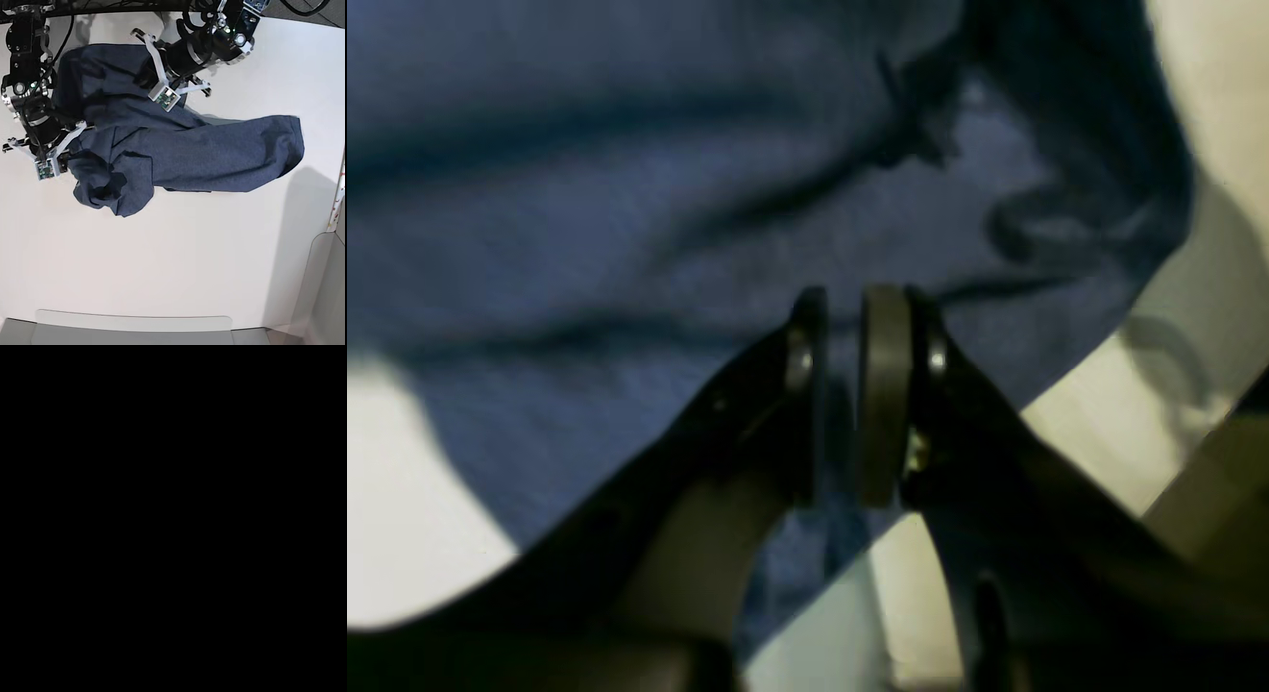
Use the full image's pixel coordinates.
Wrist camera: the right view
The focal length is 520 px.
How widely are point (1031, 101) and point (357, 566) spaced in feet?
0.83

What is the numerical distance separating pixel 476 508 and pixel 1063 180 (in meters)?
0.22

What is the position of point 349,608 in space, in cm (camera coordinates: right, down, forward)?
(-12.3, 7.0, 15.1)

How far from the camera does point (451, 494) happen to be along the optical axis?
15.8 centimetres

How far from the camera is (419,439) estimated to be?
0.16m

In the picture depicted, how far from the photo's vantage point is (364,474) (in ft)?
0.51

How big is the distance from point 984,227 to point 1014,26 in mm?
74

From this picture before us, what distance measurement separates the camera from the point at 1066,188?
0.18m

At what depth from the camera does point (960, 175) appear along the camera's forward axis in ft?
0.60

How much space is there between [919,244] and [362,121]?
0.16 m

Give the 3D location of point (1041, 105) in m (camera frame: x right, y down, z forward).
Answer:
(0.085, -0.087, 0.181)

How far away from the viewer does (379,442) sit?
15.6cm

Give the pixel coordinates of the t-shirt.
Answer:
(577, 193)

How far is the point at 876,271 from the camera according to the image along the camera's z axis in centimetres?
18.2

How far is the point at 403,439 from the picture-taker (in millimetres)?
157
